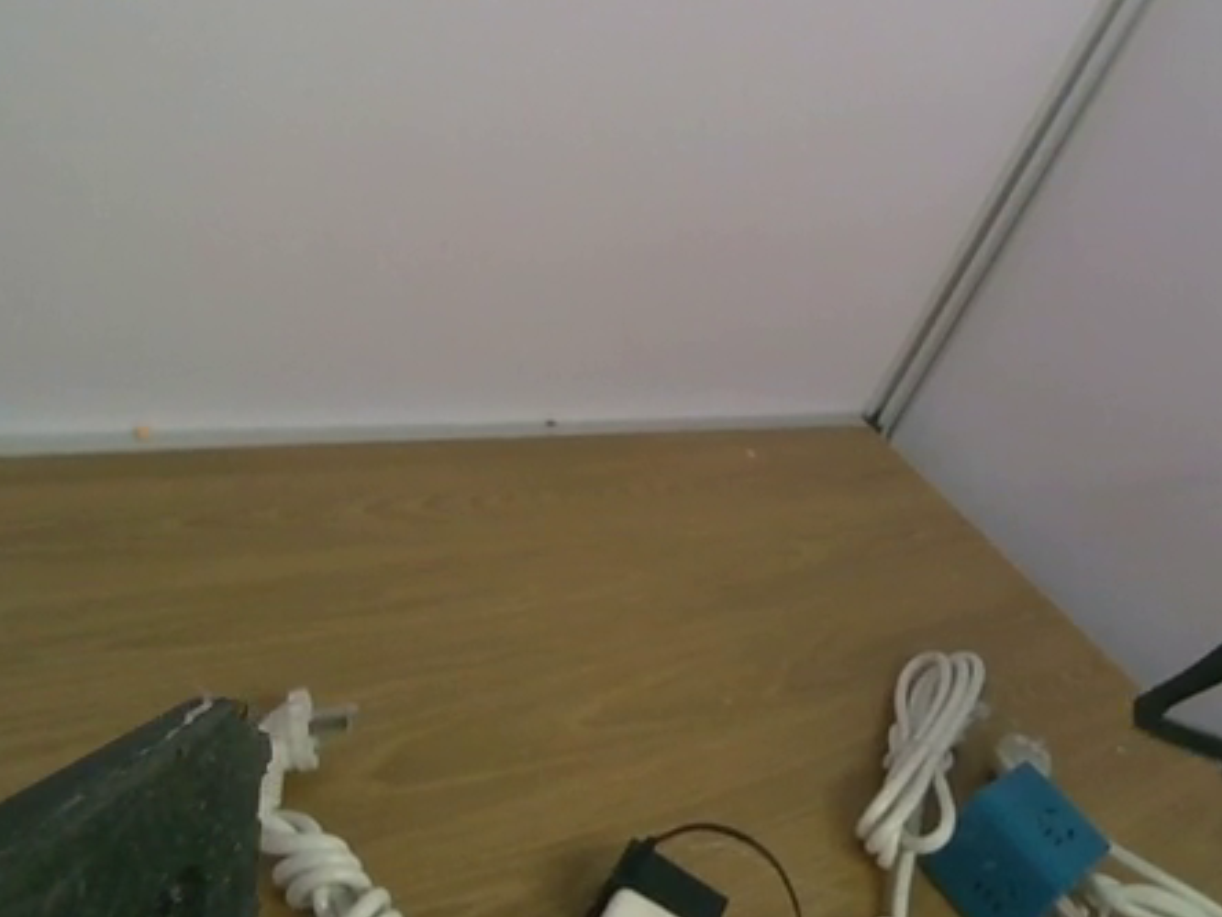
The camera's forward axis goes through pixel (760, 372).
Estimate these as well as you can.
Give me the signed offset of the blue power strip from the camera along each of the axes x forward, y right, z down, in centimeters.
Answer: (51.6, 12.7, 22.6)
